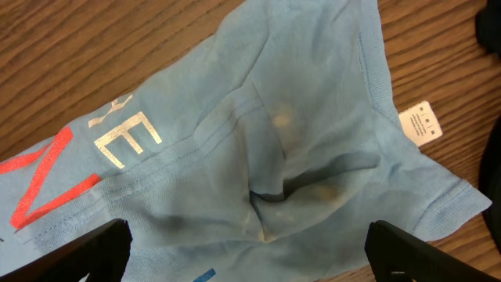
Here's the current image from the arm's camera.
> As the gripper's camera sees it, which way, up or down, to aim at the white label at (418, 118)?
Up.
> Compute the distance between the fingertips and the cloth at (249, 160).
Something like 6.6 cm.
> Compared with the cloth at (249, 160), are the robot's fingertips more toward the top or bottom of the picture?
The robot's fingertips are closer to the bottom edge than the cloth at (249, 160).
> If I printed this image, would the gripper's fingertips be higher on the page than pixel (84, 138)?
No.
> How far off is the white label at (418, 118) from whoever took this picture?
It's 17.0 cm away.
